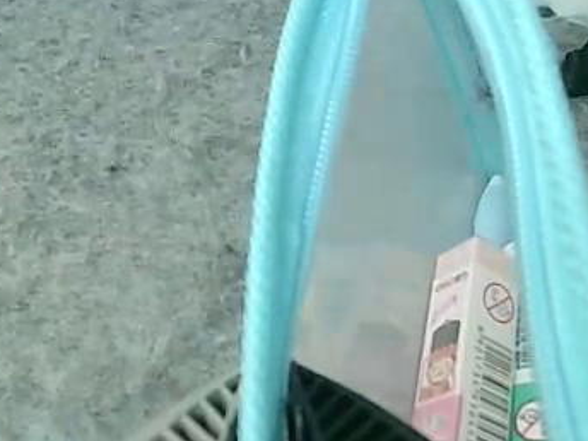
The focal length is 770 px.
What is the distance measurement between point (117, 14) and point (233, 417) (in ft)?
0.562

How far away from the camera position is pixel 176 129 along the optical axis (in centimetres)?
22.6

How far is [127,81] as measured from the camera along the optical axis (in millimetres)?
236

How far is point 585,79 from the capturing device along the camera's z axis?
8.91 inches

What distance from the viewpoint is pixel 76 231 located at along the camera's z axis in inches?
8.26

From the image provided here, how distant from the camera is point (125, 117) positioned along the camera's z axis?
0.229 m

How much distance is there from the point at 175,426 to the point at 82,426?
0.081m

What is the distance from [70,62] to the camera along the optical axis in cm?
24.1

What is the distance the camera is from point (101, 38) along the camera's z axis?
9.65 inches

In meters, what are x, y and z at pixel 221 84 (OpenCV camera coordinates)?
(-0.021, -0.040, 0.234)

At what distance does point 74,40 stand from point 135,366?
11.0 cm

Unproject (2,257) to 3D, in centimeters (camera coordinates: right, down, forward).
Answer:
(-7.5, 1.0, 20.7)

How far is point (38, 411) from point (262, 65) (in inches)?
4.59

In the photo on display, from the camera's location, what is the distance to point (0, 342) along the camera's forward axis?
0.194 meters

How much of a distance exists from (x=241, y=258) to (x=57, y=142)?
0.066 metres

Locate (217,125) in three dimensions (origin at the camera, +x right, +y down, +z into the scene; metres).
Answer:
(-0.022, -0.027, 0.226)

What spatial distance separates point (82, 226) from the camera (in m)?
0.211
